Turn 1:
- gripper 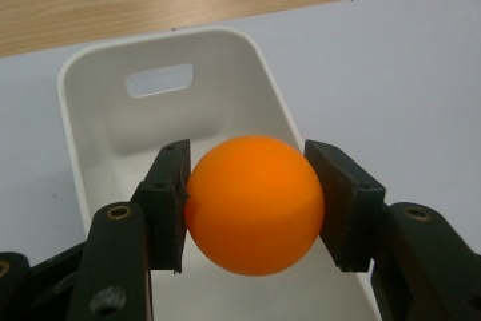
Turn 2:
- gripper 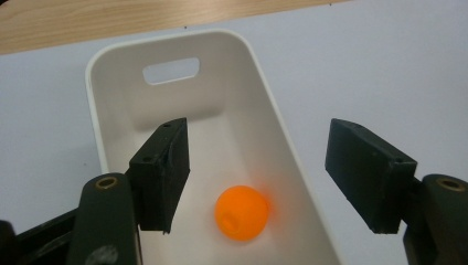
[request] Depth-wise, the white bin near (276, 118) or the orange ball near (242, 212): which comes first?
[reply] The white bin
